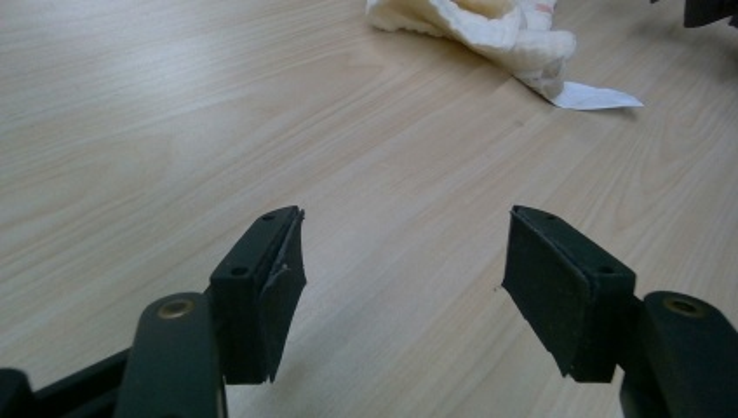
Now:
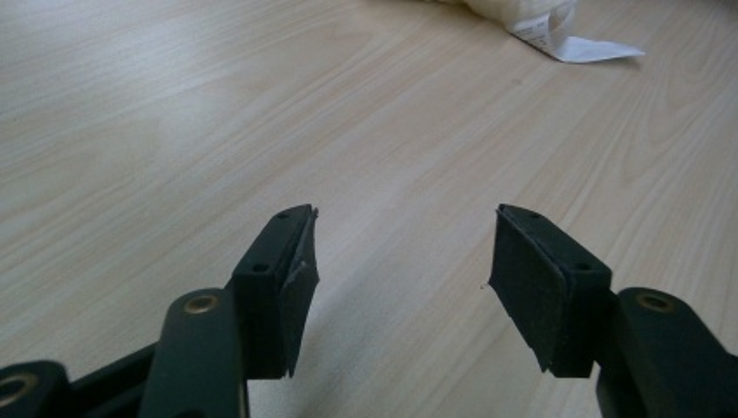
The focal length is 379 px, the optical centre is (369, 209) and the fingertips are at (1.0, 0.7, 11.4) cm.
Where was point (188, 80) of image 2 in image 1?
[204, 99]
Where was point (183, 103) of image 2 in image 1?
[197, 121]
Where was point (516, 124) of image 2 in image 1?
[515, 166]
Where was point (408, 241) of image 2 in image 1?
[406, 274]
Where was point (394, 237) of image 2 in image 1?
[393, 269]
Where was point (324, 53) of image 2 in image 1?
[336, 81]
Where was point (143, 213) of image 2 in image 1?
[151, 227]
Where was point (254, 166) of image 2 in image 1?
[262, 188]
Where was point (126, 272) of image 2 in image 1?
[130, 286]
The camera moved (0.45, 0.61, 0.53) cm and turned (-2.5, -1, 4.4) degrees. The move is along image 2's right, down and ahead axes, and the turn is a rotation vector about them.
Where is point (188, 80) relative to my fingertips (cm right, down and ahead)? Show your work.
In image 1: (204, 99)
Lens distortion: small
Corrected for the turn = (204, 99) rotated by (2.5, 1, -4.4) degrees = (201, 95)
Shift in y = 95 - 80 = 15 px
Pixels from centre = 95 - 209 = -114 px
Depth = (focal length * move down - pixels from centre * move ahead) / shift = (379 * 0.61 - (-114) * 0.53) / 15 = (231.19 - (-60.42)) / 15 = 291.61 / 15 = 19.4 cm
Right of the camera = (x - centre x) * depth / focal length = (188 - 369) * 19.4 / 379 = -9.3 cm
Down from the camera = (y - centre y) * depth / focal length = (80 - 209) * 19.4 / 379 = -6.6 cm
From the fingertips = (right, down, depth) - fingertips = (-9.3, -6.6, 19.4) - (1.0, 0.7, 11.4) = (-10.3, -7.3, 8.0) cm
Between the fingers? no
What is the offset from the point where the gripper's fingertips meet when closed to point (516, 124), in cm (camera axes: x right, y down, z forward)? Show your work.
In image 1: (515, 166)
Lens distortion: small, but the point shifts too little to triangulate reliably
Estimated depth: about 20.8 cm
Right of the camera = (x - centre x) * depth / focal length = (516 - 369) * 20.8 / 379 = 8.1 cm
Down from the camera = (y - centre y) * depth / focal length = (124 - 209) * 20.8 / 379 = -4.7 cm
From the fingertips = (right, down, depth) - fingertips = (8.1, -4.7, 20.8) - (1.0, 0.7, 11.4) = (7.1, -5.4, 9.4) cm
Between the fingers? no
